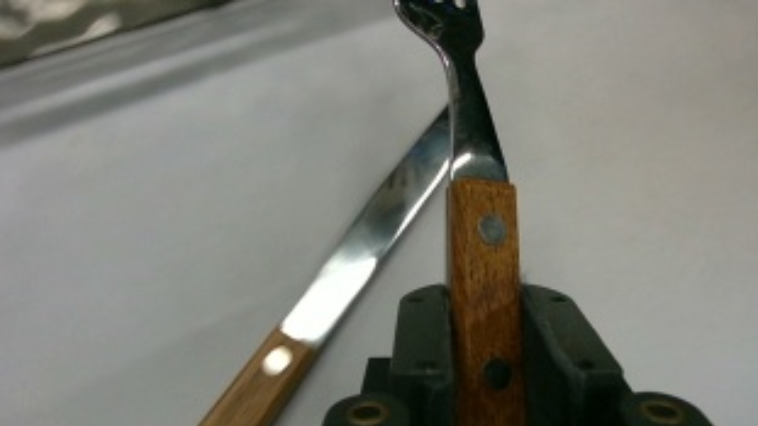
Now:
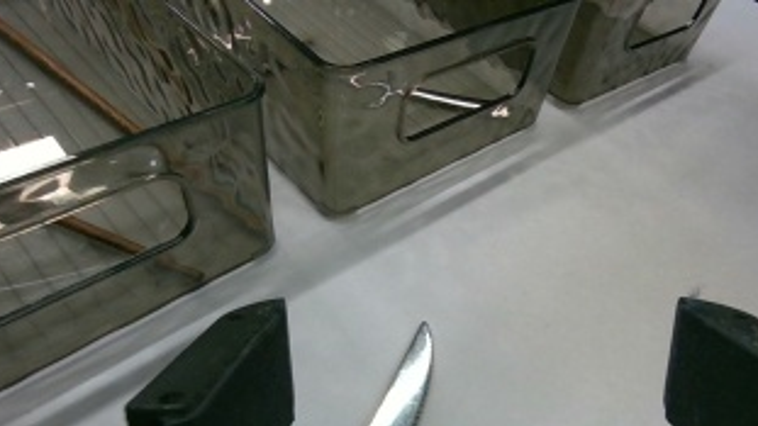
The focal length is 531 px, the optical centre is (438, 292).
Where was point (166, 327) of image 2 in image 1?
[180, 43]
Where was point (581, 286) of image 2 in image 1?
[645, 88]
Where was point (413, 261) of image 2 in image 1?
hidden
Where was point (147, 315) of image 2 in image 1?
[159, 26]
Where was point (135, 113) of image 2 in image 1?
out of view
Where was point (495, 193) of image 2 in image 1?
out of view
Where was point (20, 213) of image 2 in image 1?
out of view
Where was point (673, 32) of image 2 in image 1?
out of view
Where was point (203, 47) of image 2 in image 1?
out of view
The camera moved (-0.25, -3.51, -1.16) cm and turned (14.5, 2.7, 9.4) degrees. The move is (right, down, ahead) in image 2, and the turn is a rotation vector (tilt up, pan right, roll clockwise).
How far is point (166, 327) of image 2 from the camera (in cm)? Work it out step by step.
In image 1: (180, 43)
Lens distortion: small
Without the rotation = (180, 43) rotated by (-14.5, -2.7, -9.4) degrees = (143, 232)
Shift in y = 232 - 327 = -95 px
Pixels from centre = 232 - 292 = -60 px
Depth = (focal length * move down - pixels from centre * move ahead) / shift = (531 * (-3.51) - (-60) * (-1.16)) / (-95) = (-1863.81 - 69.6) / (-95) = -1933.41 / (-95) = 20.4 cm
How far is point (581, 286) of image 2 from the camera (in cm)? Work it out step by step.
In image 1: (645, 88)
Lens distortion: small
Without the rotation = (645, 88) rotated by (-14.5, -2.7, -9.4) degrees = (582, 207)
Shift in y = 207 - 286 = -79 px
Pixels from centre = 207 - 292 = -85 px
Depth = (focal length * move down - pixels from centre * move ahead) / shift = (531 * (-3.51) - (-85) * (-1.16)) / (-79) = (-1863.81 - 98.6) / (-79) = -1962.41 / (-79) = 24.8 cm
